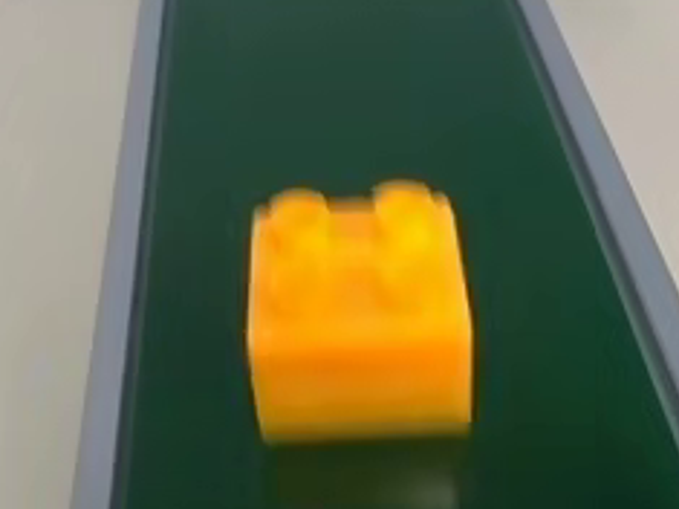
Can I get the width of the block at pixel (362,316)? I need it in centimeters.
Looks like 2.9 cm.
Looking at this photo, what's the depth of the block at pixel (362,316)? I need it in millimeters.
About 152 mm.
